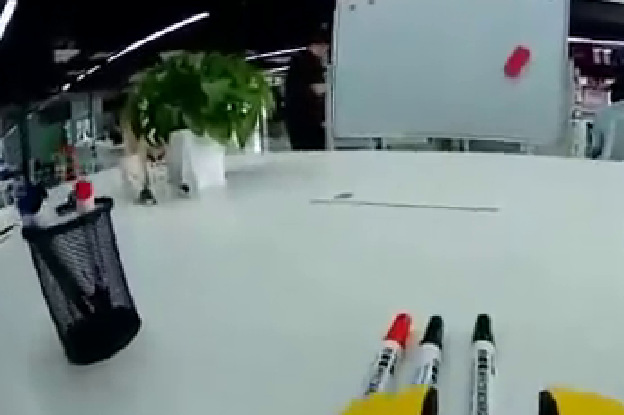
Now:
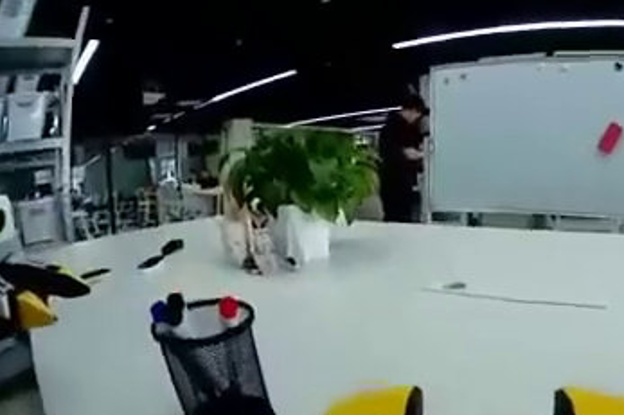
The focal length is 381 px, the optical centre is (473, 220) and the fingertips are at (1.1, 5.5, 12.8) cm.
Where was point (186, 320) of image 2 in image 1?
[45, 208]
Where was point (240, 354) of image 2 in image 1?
[100, 249]
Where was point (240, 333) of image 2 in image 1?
[96, 220]
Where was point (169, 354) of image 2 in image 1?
[37, 255]
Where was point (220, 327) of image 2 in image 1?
[75, 212]
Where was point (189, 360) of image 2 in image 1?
[51, 255]
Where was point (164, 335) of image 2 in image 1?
[27, 227]
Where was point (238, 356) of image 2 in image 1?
[98, 252]
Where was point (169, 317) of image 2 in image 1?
[31, 206]
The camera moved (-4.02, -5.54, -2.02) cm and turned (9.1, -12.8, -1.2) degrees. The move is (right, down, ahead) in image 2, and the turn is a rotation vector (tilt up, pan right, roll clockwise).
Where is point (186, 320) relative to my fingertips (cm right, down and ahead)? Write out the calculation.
Match in image 1: (45, 208)
Lens distortion: too large to triangulate
Depth by eye ≈ 19.0 cm
Right of the camera ≈ -18.9 cm
Down from the camera ≈ 6.6 cm
Offset = (right, down, depth) − fingertips = (-18.9, 6.6, 19.0) − (1.1, 5.5, 12.8) = (-20.0, 1.1, 6.2) cm
Is that point where the fingertips would close? no
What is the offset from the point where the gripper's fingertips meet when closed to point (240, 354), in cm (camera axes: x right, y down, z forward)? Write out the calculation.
Match in image 1: (100, 249)
Lens distortion: too large to triangulate
Depth by eye ≈ 22.1 cm
Right of the camera ≈ -16.7 cm
Down from the camera ≈ 9.6 cm
Offset = (right, down, depth) − fingertips = (-16.7, 9.6, 22.1) − (1.1, 5.5, 12.8) = (-17.8, 4.1, 9.3) cm
Is that point where the fingertips would close? no
